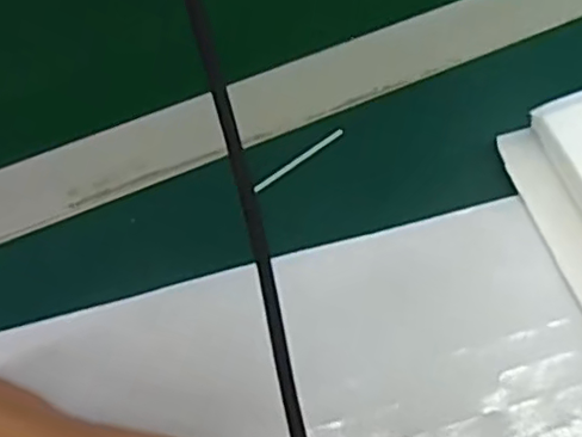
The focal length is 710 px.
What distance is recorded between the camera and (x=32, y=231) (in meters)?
0.366

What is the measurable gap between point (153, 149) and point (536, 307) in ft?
0.701

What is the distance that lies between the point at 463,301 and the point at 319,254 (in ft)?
0.243

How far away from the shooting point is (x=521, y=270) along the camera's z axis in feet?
1.208

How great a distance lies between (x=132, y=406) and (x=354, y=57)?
228 millimetres

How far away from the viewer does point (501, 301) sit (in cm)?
36.1

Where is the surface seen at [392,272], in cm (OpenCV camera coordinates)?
(5.0, 2.6, 35.9)

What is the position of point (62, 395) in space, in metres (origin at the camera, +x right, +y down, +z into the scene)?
(-0.106, 0.081, 0.337)

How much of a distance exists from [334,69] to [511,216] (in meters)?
0.130

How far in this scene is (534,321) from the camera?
1.175ft

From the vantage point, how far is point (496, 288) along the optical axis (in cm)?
36.3

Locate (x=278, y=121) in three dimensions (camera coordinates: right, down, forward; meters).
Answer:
(-0.007, -0.057, 0.407)

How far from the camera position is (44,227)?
0.368m

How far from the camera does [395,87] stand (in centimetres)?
41.3

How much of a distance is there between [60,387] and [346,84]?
0.735ft

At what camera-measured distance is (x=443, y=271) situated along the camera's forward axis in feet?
1.194

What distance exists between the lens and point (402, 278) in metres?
0.358
